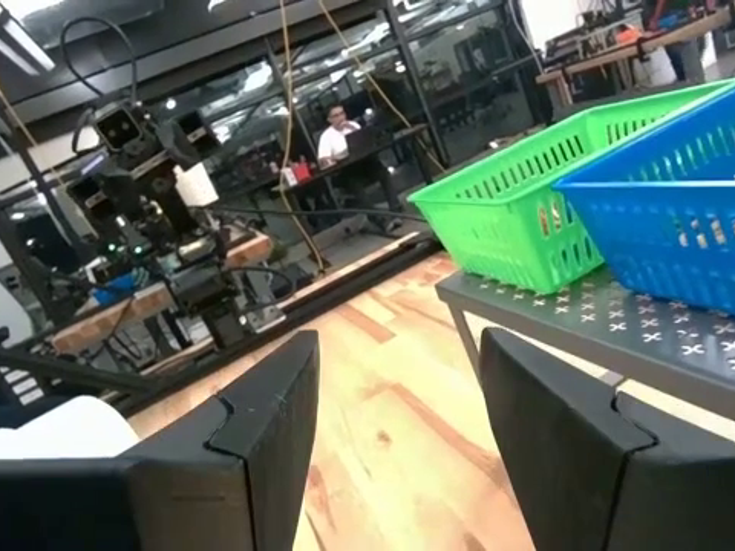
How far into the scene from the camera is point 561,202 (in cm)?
22.7

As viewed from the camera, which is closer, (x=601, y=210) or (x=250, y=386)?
(x=250, y=386)

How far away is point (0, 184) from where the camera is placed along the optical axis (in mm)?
3453

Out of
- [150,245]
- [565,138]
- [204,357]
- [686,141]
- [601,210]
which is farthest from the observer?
[204,357]

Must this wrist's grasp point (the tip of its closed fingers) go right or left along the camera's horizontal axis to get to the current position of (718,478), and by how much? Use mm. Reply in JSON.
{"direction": "right", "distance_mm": 21}

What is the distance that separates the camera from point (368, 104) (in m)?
3.684

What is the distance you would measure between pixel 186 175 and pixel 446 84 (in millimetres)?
3466

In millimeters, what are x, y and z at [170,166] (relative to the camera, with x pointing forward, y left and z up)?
(613, 242, 135)

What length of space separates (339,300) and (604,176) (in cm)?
58.4

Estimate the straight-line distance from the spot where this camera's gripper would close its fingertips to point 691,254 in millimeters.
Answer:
125

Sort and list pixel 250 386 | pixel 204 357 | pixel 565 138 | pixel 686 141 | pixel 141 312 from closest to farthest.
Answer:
pixel 250 386 → pixel 686 141 → pixel 565 138 → pixel 204 357 → pixel 141 312

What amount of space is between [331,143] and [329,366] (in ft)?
10.364

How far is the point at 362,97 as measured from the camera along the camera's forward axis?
3675 mm

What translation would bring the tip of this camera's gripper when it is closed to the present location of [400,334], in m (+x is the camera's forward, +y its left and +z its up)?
(0.494, -0.029, -0.052)

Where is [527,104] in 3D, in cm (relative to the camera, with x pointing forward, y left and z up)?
(381.3, -121.8, 130.2)

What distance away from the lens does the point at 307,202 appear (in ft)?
11.892

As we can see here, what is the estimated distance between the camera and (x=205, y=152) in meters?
0.644

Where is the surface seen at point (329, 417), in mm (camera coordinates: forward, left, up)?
(495, 37, -139)

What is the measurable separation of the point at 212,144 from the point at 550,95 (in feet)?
11.755

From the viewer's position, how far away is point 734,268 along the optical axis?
0.531ft

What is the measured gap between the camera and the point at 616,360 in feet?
0.620

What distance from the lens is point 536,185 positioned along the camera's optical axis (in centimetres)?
22.3

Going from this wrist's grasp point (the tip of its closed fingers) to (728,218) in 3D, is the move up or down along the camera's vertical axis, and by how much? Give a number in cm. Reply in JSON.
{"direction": "up", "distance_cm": 3.6}

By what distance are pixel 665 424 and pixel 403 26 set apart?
4061 millimetres

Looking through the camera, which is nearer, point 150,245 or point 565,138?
point 565,138

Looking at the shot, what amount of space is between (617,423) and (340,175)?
11.979 ft
